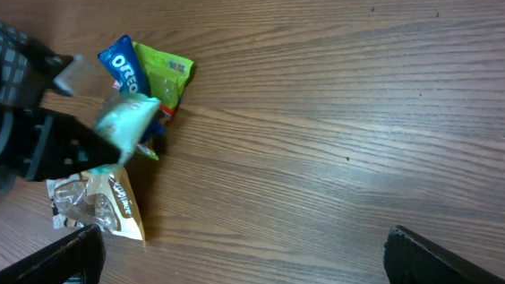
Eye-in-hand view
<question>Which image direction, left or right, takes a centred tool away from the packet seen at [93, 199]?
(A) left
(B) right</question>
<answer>(B) right</answer>
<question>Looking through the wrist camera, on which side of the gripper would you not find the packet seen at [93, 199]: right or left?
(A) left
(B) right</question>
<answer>(B) right</answer>
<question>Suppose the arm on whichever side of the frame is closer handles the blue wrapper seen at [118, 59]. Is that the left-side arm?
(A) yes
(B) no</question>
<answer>(A) yes</answer>
